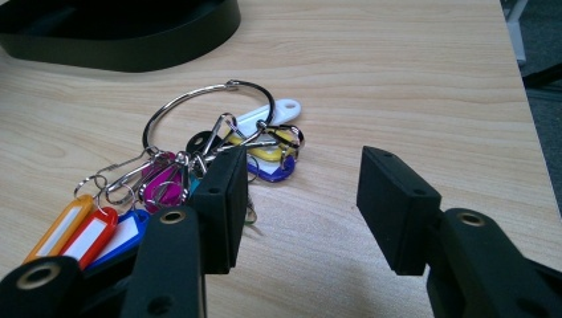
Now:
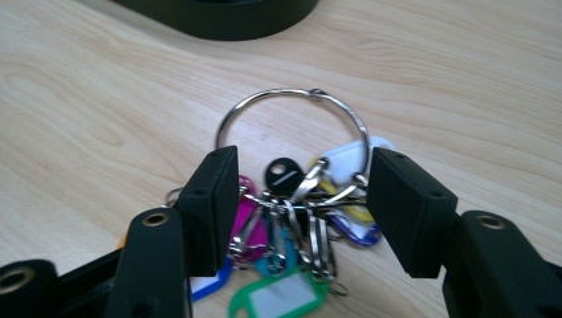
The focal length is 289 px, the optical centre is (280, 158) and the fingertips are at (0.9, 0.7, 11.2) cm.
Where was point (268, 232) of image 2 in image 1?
[184, 183]
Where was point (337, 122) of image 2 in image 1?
[252, 101]
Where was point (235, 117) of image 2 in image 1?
[163, 115]
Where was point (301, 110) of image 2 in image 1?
[221, 99]
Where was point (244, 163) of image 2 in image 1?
[172, 145]
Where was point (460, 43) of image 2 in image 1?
[355, 28]
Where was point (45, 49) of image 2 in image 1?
[11, 106]
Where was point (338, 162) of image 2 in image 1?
[247, 121]
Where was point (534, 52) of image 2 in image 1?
[418, 21]
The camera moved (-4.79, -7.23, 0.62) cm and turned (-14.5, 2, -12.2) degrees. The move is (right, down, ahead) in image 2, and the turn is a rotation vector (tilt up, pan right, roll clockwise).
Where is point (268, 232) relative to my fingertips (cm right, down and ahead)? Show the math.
Match in image 1: (184, 183)
Lens distortion: small
Without the rotation = (184, 183) rotated by (14.5, -2, 12.2) degrees = (175, 87)
Shift in y = 87 - 232 = -145 px
Pixels from centre = 87 - 158 = -71 px
Depth = (focal length * move down - pixels from centre * move ahead) / shift = (289 * (-7.23) - (-71) * 0.62) / (-145) = (-2089.47 - (-44.02)) / (-145) = -2045.45 / (-145) = 14.1 cm
Right of the camera = (x - centre x) * depth / focal length = (268 - 280) * 14.1 / 289 = -0.6 cm
Down from the camera = (y - centre y) * depth / focal length = (232 - 158) * 14.1 / 289 = 3.6 cm
From the fingertips = (right, down, depth) - fingertips = (-0.6, 3.6, 14.1) - (0.9, 0.7, 11.2) = (-1.5, 2.9, 2.9) cm
Would closing now pinch that exact spot? no
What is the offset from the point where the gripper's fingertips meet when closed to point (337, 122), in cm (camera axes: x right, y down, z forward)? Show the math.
Match in image 1: (252, 101)
Lens distortion: small
Without the rotation = (252, 101) rotated by (14.5, -2, 12.2) degrees = (261, 13)
Shift in y = 13 - 122 = -109 px
Pixels from centre = 13 - 158 = -145 px
Depth = (focal length * move down - pixels from centre * move ahead) / shift = (289 * (-7.23) - (-145) * 0.62) / (-109) = (-2089.47 - (-89.9)) / (-109) = -1999.57 / (-109) = 18.3 cm
Right of the camera = (x - centre x) * depth / focal length = (337 - 280) * 18.3 / 289 = 3.6 cm
Down from the camera = (y - centre y) * depth / focal length = (122 - 158) * 18.3 / 289 = -2.3 cm
From the fingertips = (right, down, depth) - fingertips = (3.6, -2.3, 18.3) - (0.9, 0.7, 11.2) = (2.7, -3.0, 7.1) cm
Would closing now pinch that exact spot? no
